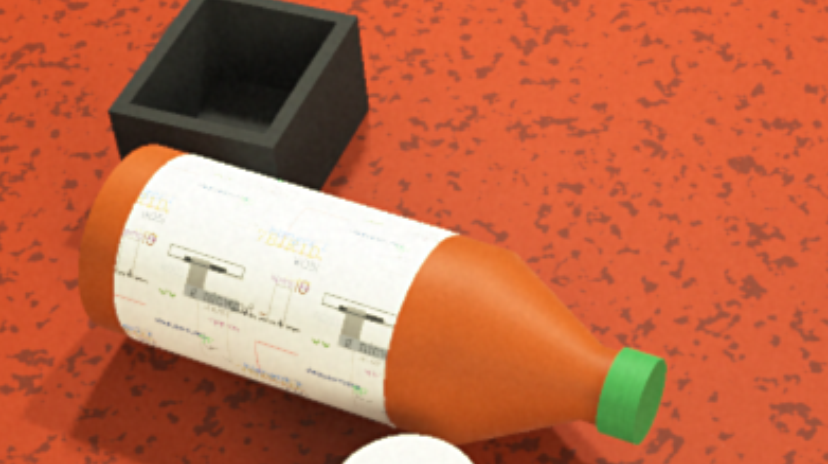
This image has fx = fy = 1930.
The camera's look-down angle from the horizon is 45 degrees.
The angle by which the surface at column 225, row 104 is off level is 0 degrees.
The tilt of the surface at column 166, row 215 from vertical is 71 degrees.
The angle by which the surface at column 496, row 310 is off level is 30 degrees.
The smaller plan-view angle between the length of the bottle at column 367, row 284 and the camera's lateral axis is 26 degrees.
